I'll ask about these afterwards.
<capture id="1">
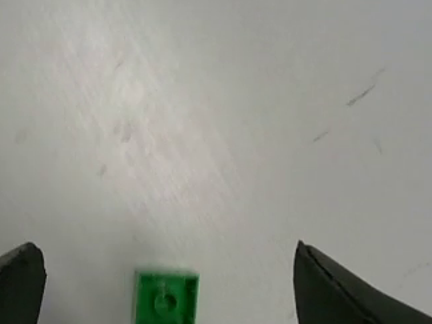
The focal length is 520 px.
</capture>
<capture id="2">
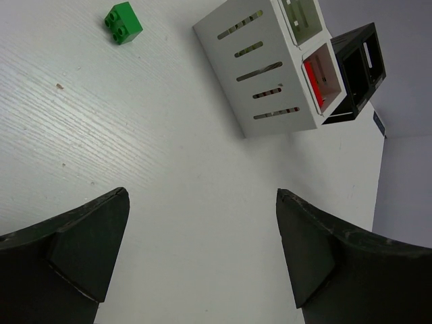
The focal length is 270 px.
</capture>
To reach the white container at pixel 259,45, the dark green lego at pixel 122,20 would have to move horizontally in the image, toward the right.
